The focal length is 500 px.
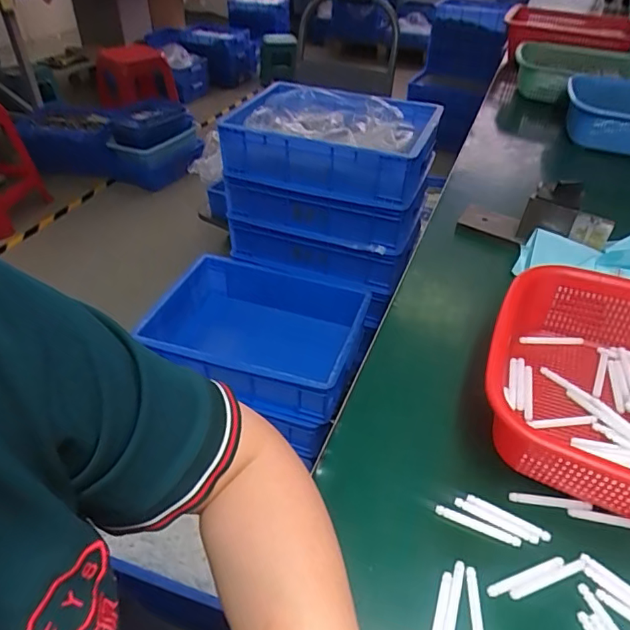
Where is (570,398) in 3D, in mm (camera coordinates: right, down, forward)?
(218, 71, 429)

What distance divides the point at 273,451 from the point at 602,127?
767 millimetres

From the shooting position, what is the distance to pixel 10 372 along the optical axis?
194 millimetres

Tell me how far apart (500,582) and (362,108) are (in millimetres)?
986

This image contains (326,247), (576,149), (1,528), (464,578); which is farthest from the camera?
(326,247)

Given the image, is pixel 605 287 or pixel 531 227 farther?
pixel 531 227

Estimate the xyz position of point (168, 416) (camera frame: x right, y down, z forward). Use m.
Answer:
(-0.083, 0.058, 0.284)

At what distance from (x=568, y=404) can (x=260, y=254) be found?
0.823 meters

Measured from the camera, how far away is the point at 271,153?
1002 millimetres

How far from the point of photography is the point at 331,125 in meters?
1.090

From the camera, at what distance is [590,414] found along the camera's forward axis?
409 mm

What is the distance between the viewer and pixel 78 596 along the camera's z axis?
220mm

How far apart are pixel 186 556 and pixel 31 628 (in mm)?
737

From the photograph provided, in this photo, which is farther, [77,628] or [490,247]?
[490,247]

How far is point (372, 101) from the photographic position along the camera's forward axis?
1059 millimetres

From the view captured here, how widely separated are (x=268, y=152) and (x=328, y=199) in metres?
0.151

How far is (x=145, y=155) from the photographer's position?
7.118 ft

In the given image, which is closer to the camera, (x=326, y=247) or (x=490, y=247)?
(x=490, y=247)

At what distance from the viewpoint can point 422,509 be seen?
36.2 centimetres

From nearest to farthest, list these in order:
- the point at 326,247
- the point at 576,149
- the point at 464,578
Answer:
the point at 464,578
the point at 576,149
the point at 326,247

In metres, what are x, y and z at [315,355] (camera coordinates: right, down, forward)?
(0.001, 0.094, 1.174)

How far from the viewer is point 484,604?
0.318 m

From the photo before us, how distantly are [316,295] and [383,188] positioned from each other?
282mm
